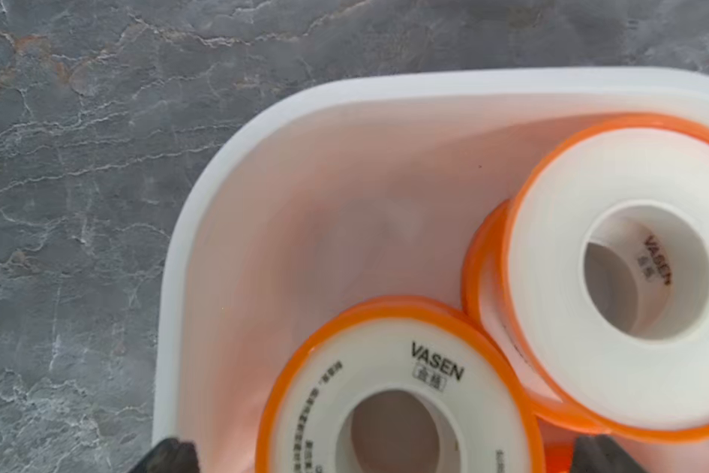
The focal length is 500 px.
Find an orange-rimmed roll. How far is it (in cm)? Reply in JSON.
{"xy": [395, 470], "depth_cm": 13.1}
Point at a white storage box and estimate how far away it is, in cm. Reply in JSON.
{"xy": [334, 210], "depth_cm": 17.8}
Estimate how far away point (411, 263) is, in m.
0.176
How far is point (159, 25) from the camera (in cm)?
20.5
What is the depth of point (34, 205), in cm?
20.0
